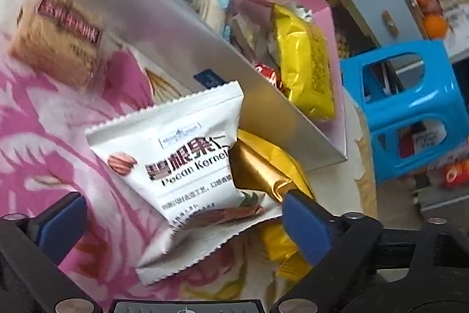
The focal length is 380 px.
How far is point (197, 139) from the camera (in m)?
0.17
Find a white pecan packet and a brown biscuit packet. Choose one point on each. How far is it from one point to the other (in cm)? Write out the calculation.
White pecan packet: at (181, 159), depth ≈ 16.3 cm
Brown biscuit packet: at (59, 39), depth ≈ 16.5 cm
Gap across the image ≈ 7.7 cm
Depth gap = 16.5 − 16.3 = 0.2 cm
Straight-line distance = √(gap across the image² + depth gap²) = √(7.7² + 0.2²) = 7.7 cm
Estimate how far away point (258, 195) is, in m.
0.17
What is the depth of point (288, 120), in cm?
24.8
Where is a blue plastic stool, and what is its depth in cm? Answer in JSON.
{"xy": [407, 110], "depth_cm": 97.1}
